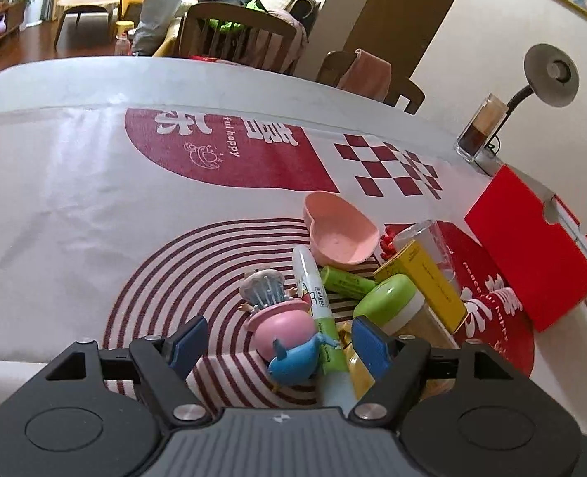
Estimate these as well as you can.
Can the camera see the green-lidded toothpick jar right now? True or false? True.
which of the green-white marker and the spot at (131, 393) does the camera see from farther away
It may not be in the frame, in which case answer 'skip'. green-white marker
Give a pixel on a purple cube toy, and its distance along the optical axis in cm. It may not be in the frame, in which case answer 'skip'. skip
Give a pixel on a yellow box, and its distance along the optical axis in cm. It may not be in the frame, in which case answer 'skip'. (429, 282), 20.1 centimetres
